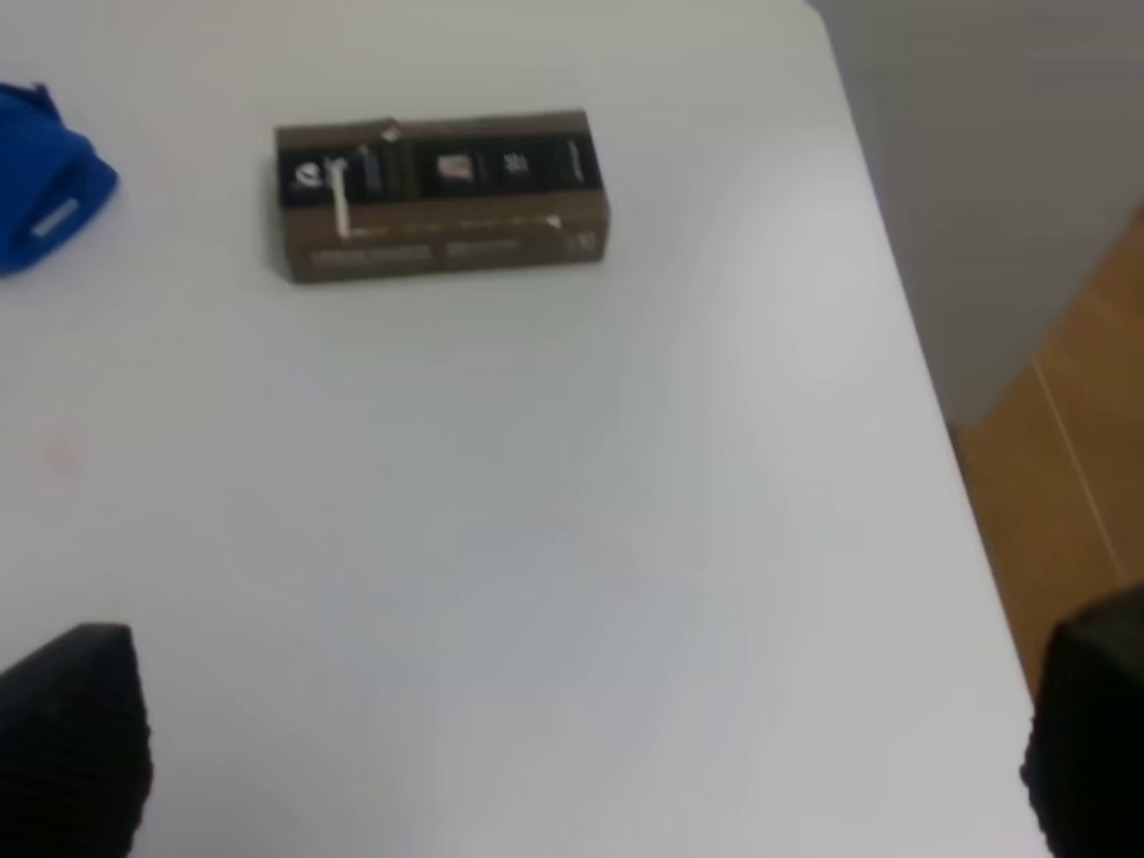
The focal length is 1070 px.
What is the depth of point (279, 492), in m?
0.448
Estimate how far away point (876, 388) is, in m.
0.494
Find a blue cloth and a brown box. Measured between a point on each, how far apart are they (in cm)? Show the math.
Blue cloth: pixel (58, 183), depth ≈ 48.2 cm
Brown box: pixel (386, 197), depth ≈ 48.0 cm
Gap across the image ≈ 14.6 cm
Depth gap = 48.2 − 48.0 = 0.2 cm
Straight-line distance = √(gap across the image² + depth gap²) = √(14.6² + 0.2²) = 14.6 cm
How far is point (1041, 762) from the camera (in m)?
0.120
